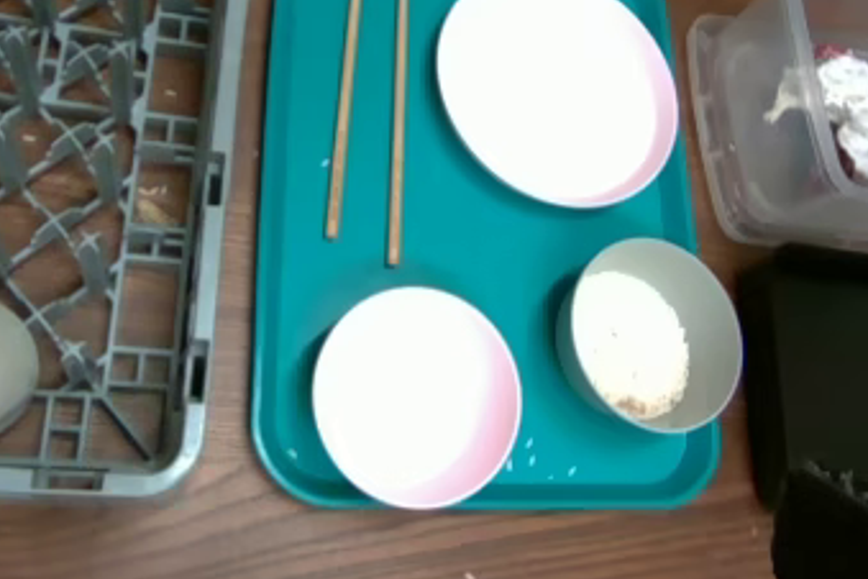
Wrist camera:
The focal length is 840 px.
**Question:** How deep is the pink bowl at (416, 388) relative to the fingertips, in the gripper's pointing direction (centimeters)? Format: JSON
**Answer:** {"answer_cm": 31.2}

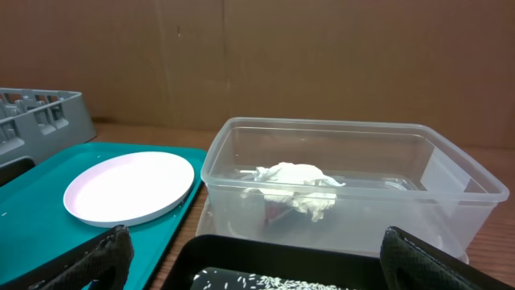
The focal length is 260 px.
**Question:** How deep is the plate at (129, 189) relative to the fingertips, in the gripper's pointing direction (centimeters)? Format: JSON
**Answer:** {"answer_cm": 27.1}

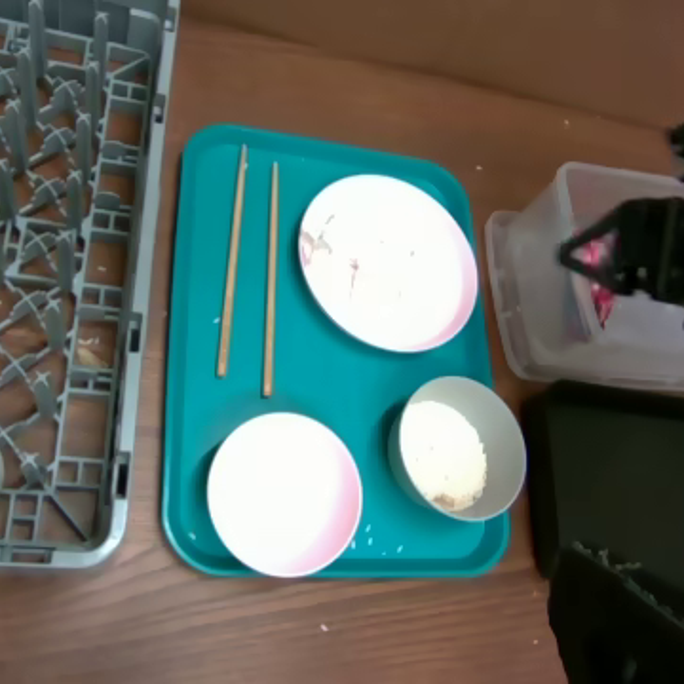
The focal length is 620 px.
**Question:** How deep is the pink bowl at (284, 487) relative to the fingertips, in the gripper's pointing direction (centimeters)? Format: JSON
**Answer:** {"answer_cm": 31.2}

